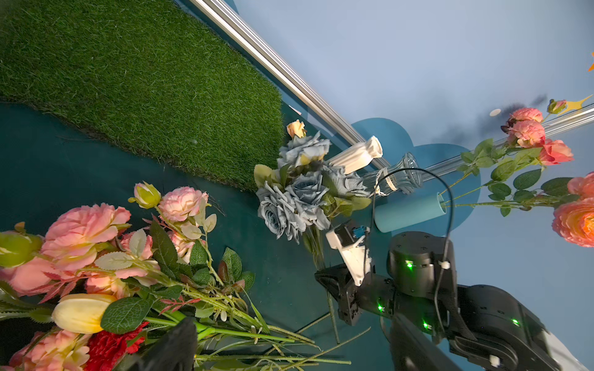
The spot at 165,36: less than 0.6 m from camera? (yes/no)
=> yes
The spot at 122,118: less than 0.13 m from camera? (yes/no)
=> no
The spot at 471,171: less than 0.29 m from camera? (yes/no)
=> no
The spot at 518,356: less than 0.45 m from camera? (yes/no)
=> yes
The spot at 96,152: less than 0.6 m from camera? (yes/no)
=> yes
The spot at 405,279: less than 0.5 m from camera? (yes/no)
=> yes
